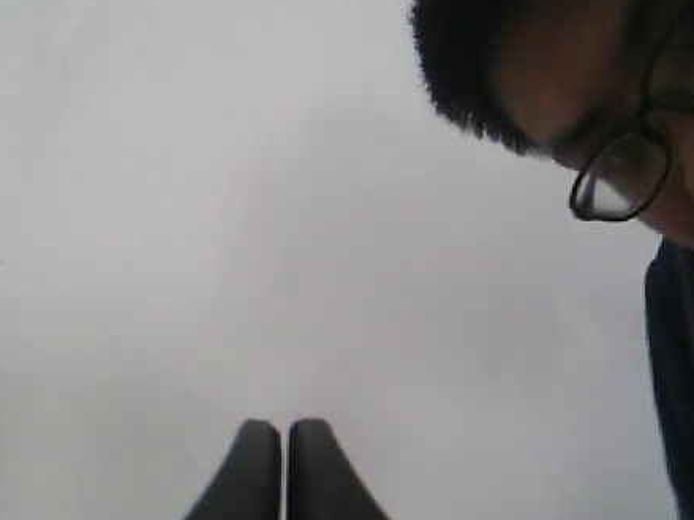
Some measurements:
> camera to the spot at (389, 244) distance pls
66.0 centimetres
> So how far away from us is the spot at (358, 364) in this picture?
66.2 centimetres
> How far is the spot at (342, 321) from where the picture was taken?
66.2 centimetres
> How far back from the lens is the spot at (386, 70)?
66.2 centimetres
